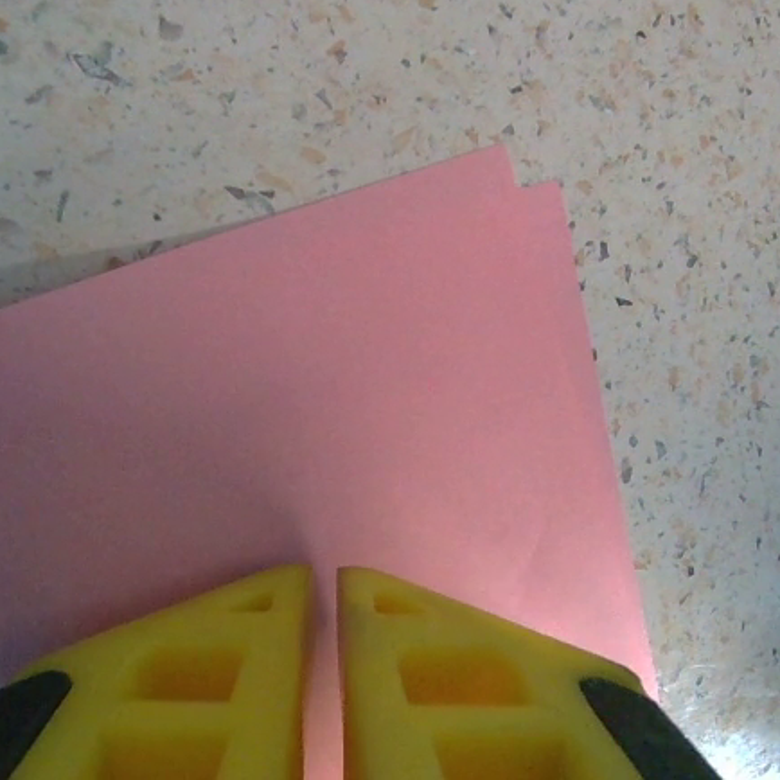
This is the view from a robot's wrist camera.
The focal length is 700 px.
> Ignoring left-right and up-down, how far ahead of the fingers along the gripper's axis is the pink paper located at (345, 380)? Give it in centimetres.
About 1.7 centimetres along the axis.
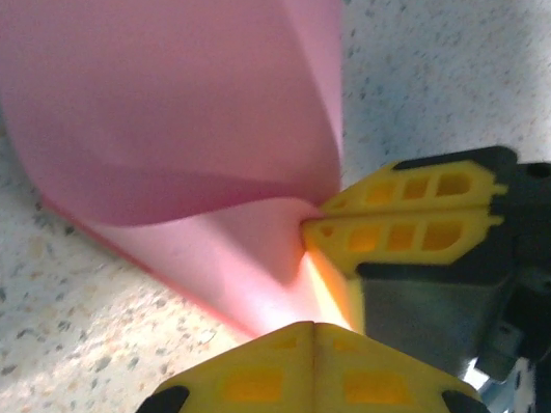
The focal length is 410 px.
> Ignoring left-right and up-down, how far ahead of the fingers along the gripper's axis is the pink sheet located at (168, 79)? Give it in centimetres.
About 4.2 centimetres along the axis.
